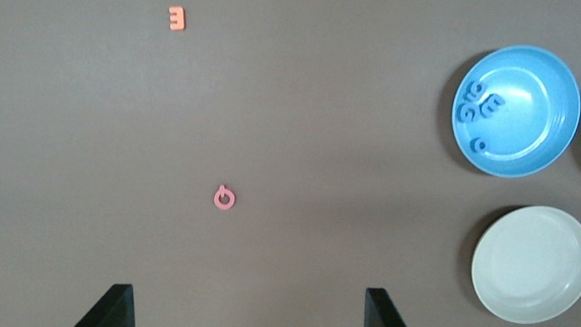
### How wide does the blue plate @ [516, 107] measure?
approximately 0.198 m

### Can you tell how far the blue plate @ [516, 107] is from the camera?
approximately 0.610 m

